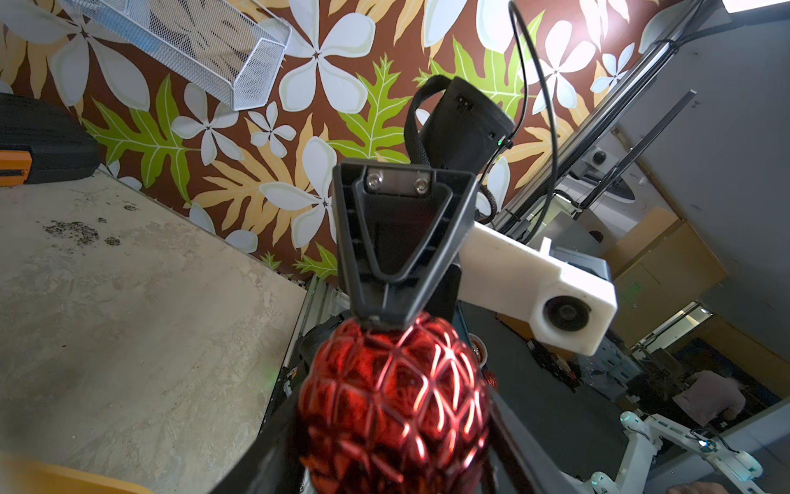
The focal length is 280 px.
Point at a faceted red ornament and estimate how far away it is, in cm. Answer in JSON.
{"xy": [393, 397], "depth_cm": 6.5}
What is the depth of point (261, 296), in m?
0.577
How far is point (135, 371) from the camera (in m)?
0.356
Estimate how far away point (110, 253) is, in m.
0.441
